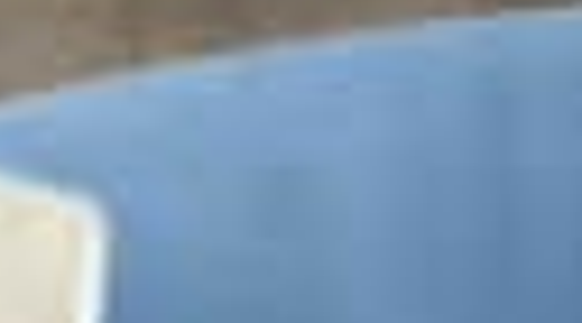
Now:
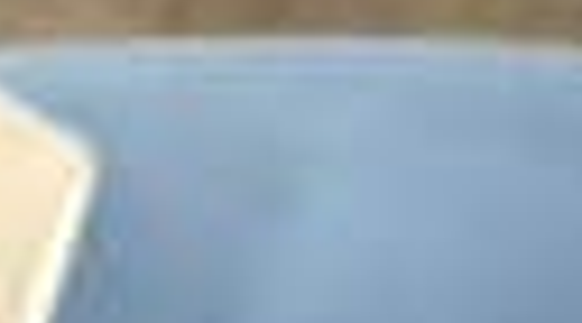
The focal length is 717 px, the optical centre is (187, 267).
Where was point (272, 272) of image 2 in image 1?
[318, 302]
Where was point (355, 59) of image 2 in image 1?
[355, 58]
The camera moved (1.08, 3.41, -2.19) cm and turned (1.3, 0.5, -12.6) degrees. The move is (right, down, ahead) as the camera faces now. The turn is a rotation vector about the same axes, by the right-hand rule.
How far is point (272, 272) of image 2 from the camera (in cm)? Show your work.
Same point in image 1: (318, 302)
Lens distortion: small
Corrected for the turn = (318, 302) rotated by (-1.3, -0.5, 12.6) degrees = (299, 345)
Shift in y = 345 - 272 = 73 px
Pixels from centre = 345 - 267 = 78 px
Depth = (focal length * move down - pixels from centre * move ahead) / shift = (717 * 3.41 - 78 * (-2.19)) / 73 = (2444.97 - (-170.82)) / 73 = 2615.79 / 73 = 35.8 cm
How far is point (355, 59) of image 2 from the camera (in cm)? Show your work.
Same point in image 1: (355, 58)
Lens distortion: too large to triangulate
Depth by eye ~ 36.2 cm
